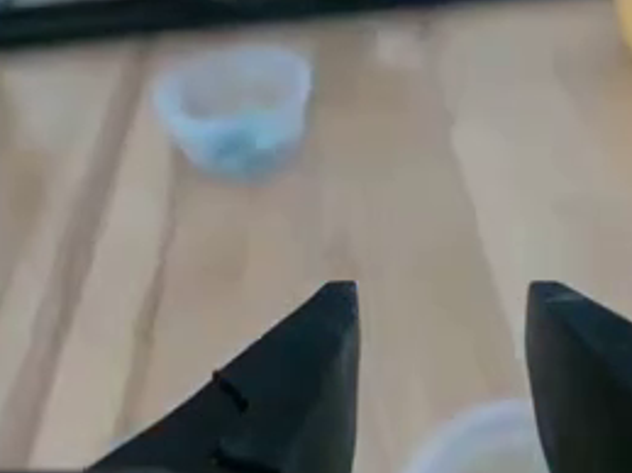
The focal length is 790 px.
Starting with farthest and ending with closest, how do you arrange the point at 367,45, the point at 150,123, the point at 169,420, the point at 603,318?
the point at 367,45 > the point at 150,123 > the point at 603,318 > the point at 169,420

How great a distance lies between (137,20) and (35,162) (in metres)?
0.203

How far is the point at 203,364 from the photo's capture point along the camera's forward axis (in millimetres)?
412

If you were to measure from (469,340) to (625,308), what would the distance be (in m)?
0.084

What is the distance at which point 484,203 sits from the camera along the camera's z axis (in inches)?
19.01

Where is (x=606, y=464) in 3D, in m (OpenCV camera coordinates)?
(0.029, 0.023, 0.079)

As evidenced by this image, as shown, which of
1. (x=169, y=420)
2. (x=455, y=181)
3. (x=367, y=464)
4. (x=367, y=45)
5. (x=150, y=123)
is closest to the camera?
(x=169, y=420)

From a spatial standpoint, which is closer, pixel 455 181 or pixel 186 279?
pixel 186 279

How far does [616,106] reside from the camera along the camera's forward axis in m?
0.549

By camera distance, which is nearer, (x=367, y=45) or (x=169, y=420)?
(x=169, y=420)

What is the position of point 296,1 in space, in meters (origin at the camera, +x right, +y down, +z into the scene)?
(-0.017, -0.214, 0.707)

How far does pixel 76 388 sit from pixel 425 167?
0.252 meters

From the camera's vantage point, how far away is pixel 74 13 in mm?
736

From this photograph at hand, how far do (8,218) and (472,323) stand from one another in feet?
1.021

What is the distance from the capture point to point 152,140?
1.921 feet

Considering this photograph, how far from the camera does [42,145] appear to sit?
0.597 meters

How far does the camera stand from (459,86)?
0.595 metres

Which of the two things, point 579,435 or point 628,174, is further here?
point 628,174

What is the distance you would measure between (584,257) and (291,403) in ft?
1.300

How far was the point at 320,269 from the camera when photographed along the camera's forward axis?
456mm

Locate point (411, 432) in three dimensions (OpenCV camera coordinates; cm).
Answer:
(4.4, 8.9, 36.6)

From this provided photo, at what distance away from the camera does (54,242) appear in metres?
0.503

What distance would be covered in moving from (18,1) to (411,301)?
55.5 cm
